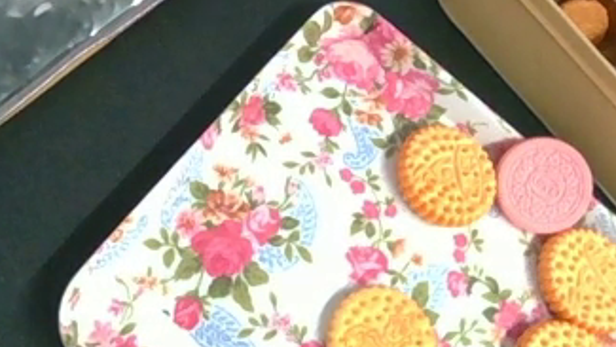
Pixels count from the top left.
Query: Hauling the orange swirl cookie near (444, 165) over to the pink cookie near (544, 175), which side of the orange swirl cookie near (444, 165) is the leading side, left or right? Format: JSON
Result: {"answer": "right"}
Query: From the camera, which is not to the right of the other, the orange swirl cookie near (444, 165) or the pink cookie near (544, 175)? Format: JSON
Result: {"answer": "the orange swirl cookie"}
